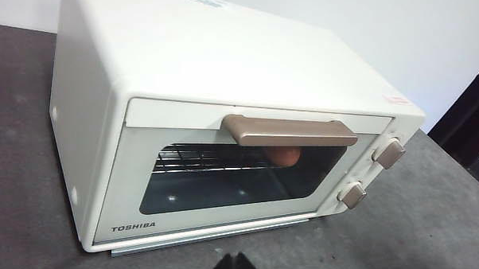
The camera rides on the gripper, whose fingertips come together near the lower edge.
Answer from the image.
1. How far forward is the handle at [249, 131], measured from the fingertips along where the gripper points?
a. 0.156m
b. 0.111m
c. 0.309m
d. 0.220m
a
